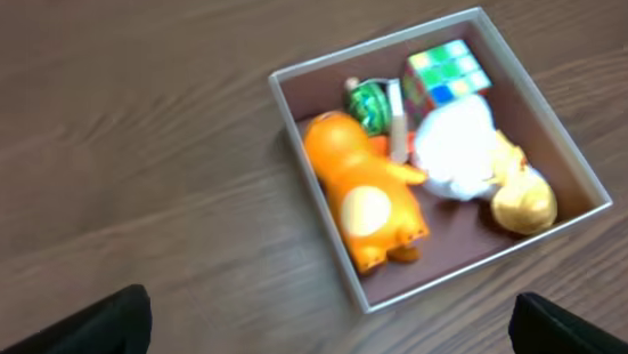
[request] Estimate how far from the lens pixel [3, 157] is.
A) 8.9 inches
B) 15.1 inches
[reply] B
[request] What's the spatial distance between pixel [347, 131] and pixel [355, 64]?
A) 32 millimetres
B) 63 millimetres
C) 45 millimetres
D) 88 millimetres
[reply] B
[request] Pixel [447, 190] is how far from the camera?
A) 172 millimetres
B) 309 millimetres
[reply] B
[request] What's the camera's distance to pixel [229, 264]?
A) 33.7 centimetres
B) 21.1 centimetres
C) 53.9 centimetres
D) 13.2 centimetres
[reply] A
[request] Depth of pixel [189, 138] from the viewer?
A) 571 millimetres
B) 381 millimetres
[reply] B
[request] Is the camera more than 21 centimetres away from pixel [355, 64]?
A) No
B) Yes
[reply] B
